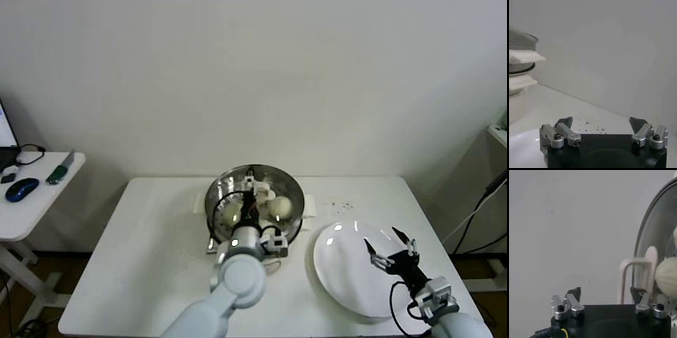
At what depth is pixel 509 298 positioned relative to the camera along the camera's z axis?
0.514 m

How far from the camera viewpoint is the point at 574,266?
512 mm

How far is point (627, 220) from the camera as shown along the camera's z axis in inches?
19.97

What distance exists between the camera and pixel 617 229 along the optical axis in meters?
0.508

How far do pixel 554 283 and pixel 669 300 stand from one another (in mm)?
359

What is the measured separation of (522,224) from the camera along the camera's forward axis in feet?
1.642

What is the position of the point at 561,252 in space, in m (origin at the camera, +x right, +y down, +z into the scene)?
(-0.106, -0.005, 0.509)

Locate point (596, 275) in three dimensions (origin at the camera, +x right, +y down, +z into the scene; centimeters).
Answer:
(1.4, 7.4, 51.5)

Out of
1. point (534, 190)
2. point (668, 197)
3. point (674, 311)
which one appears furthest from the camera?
point (534, 190)

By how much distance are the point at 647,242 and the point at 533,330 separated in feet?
1.575

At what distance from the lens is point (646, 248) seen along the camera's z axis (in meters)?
0.316

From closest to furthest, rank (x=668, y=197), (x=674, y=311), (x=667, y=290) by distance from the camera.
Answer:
1. (x=668, y=197)
2. (x=667, y=290)
3. (x=674, y=311)

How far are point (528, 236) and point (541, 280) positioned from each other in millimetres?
154

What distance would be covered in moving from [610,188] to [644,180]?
11.8 cm

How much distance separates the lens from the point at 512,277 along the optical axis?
1.672 ft

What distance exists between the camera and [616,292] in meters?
0.518

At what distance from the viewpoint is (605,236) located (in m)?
0.508

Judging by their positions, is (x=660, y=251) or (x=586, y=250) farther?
(x=586, y=250)

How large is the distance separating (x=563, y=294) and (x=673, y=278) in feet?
1.218

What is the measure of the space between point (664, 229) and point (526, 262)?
43.1 cm

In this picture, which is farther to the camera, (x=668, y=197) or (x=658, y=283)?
(x=658, y=283)

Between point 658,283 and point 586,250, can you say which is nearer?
point 658,283

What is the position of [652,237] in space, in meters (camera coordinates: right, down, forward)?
(0.121, -0.034, 0.303)
